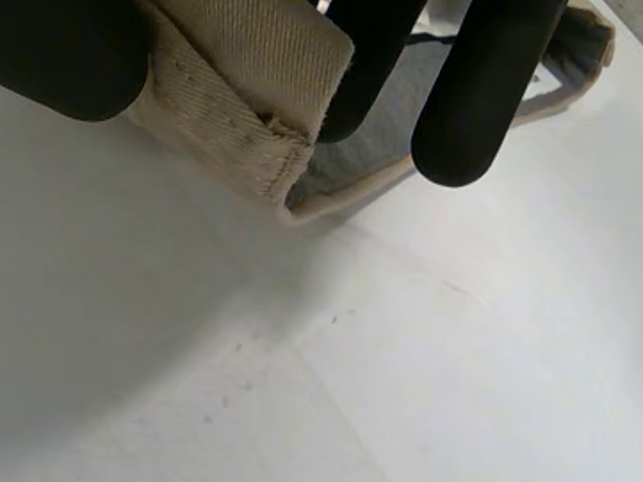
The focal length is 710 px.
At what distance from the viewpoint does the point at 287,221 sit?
7.25 inches

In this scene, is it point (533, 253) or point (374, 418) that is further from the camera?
point (533, 253)

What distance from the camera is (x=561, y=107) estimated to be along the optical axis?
36.6 cm

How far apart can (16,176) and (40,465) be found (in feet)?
0.185

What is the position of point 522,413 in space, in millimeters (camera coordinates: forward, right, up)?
(209, 55, -47)

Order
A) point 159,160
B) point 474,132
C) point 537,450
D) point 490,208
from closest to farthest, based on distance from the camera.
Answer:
1. point 474,132
2. point 159,160
3. point 537,450
4. point 490,208

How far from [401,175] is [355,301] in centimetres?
6.1

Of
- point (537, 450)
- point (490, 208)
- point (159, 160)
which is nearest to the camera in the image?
point (159, 160)

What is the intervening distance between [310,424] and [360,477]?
1.6 cm

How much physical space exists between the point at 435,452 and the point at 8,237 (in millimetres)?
112

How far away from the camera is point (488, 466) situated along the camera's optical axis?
189 millimetres

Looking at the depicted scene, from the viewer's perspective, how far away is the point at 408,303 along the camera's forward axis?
0.659 ft

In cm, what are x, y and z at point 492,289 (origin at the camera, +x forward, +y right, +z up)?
(23.2, 5.3, -1.4)

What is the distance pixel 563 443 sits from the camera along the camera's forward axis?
0.707ft

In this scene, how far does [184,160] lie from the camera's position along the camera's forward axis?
17.0 cm

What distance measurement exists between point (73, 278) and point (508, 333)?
13.9cm

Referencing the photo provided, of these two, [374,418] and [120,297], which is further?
[374,418]

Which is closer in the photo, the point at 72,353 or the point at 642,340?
the point at 72,353

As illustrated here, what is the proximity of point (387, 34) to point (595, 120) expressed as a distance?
0.293 m

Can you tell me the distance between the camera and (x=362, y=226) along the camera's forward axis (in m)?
0.204

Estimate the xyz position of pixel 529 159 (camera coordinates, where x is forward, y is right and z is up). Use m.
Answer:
(0.305, 0.087, 0.035)

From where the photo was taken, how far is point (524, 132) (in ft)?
1.041

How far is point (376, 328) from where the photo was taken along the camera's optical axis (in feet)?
0.613
